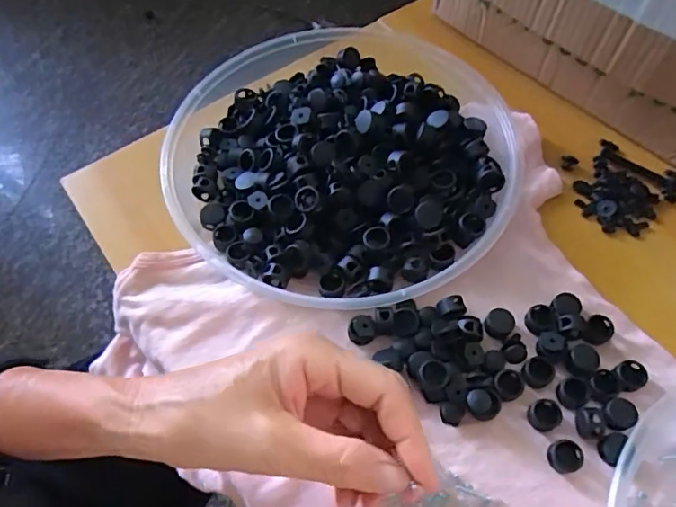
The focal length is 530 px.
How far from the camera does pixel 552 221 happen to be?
1.220 feet

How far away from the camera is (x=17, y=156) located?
1.057 meters

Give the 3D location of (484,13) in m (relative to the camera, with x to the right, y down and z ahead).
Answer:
(0.117, -0.190, 0.430)

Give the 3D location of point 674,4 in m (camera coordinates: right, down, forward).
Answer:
(0.196, -0.144, 0.316)

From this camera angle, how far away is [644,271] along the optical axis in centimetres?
36.3

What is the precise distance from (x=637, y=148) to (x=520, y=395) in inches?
8.78

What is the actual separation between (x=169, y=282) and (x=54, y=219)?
30.00 inches

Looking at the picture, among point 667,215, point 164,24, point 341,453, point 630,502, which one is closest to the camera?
point 341,453

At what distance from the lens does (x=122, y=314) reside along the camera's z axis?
345 mm

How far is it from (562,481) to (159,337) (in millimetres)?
249

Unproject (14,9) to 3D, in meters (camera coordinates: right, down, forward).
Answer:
(-0.776, -0.584, 1.298)

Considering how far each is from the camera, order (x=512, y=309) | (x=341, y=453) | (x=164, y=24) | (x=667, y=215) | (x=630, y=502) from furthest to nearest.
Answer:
(x=164, y=24), (x=667, y=215), (x=512, y=309), (x=630, y=502), (x=341, y=453)

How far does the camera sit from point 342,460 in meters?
0.216

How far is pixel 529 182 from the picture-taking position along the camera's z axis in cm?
38.1

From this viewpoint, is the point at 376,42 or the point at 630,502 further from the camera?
the point at 376,42

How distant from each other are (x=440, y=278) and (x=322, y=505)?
142 millimetres

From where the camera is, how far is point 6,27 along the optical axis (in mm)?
1263

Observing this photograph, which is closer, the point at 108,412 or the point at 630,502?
the point at 108,412

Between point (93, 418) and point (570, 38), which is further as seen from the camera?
point (570, 38)

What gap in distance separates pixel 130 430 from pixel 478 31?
40.0cm

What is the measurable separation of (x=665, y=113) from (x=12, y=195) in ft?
3.492

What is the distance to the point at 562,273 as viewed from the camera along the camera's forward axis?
1.148 feet

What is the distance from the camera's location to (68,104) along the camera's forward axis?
1122 mm
